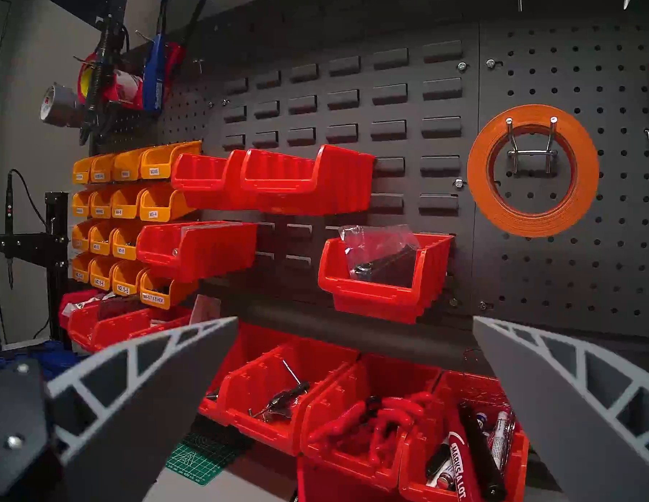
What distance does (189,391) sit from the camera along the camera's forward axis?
8.6 centimetres

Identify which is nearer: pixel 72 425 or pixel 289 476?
pixel 72 425

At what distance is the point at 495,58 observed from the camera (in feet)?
1.265

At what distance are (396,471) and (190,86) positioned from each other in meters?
0.724

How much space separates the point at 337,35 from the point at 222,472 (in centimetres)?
64.2

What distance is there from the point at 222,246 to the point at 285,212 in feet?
0.582

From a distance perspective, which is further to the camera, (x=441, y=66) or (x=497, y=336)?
(x=441, y=66)

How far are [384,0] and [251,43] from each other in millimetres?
251

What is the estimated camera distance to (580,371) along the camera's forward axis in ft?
0.217

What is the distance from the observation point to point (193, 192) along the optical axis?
44.4 centimetres

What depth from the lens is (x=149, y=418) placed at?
72 millimetres

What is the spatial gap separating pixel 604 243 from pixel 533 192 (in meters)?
0.098

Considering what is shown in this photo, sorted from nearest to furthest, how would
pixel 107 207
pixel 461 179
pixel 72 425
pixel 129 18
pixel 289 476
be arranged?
1. pixel 72 425
2. pixel 461 179
3. pixel 289 476
4. pixel 107 207
5. pixel 129 18

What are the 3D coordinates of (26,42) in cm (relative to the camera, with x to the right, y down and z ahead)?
(-156.1, -104.6, 149.6)

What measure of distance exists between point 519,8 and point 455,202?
0.256 metres

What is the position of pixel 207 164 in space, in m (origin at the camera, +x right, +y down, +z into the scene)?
(-0.167, -0.121, 0.496)

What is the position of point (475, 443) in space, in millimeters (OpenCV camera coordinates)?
(140, 184, 312)

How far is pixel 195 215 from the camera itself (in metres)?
0.670

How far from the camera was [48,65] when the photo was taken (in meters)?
1.316

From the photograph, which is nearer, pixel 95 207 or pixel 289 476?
pixel 289 476

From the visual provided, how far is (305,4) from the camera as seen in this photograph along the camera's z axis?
521mm

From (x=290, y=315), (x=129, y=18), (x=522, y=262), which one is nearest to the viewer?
(x=522, y=262)

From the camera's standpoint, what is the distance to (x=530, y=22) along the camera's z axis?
358mm
